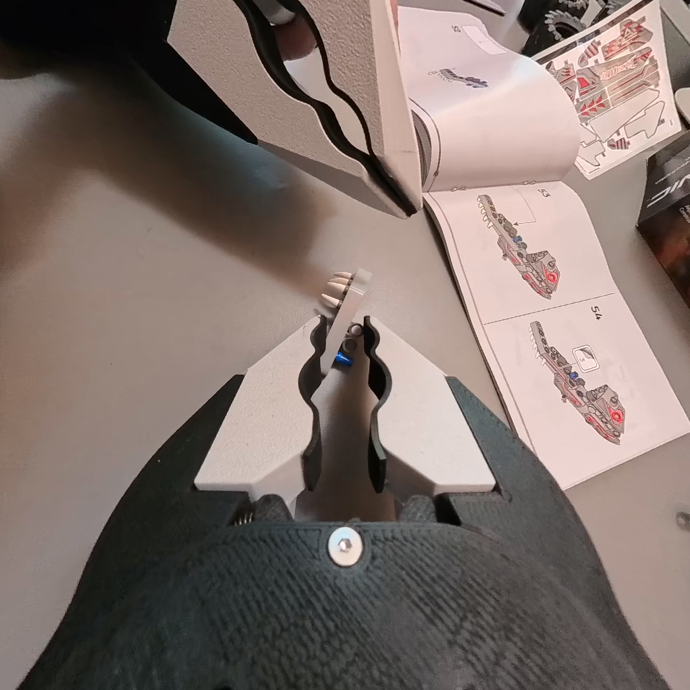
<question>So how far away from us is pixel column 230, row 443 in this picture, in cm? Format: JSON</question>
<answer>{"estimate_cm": 7}</answer>
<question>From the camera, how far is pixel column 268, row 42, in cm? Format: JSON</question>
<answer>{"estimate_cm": 10}</answer>
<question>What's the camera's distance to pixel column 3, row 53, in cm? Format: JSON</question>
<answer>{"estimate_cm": 16}</answer>
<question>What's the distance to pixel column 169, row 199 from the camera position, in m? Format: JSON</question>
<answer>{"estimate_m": 0.16}</answer>
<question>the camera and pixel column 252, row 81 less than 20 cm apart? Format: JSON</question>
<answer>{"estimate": true}</answer>
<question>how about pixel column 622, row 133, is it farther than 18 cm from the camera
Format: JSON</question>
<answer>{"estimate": true}</answer>
